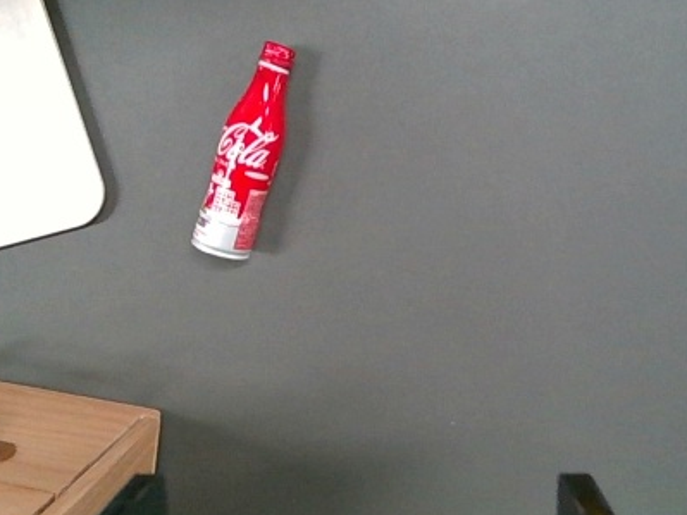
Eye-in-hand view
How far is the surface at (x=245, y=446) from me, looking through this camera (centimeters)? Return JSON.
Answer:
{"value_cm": 63.4}
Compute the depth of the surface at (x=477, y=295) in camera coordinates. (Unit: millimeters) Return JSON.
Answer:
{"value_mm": 586}
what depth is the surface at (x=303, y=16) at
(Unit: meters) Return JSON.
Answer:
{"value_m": 0.570}
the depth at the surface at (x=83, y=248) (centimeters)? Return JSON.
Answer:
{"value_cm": 62.4}
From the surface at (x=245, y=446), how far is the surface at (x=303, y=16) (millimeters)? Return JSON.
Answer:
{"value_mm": 394}
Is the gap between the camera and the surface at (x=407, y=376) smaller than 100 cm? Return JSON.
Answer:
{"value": true}
